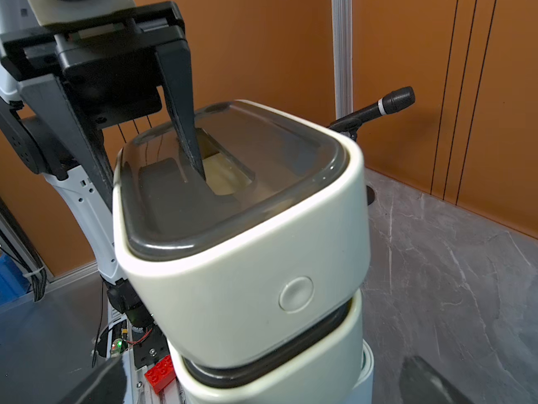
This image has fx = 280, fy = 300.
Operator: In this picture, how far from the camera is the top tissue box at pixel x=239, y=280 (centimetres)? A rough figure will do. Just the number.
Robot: 10
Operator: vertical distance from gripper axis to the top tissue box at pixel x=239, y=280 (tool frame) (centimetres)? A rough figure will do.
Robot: 2 up
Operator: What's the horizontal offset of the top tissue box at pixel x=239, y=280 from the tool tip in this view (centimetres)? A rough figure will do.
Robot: 1 to the left
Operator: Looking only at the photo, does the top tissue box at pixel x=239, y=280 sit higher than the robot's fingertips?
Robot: yes
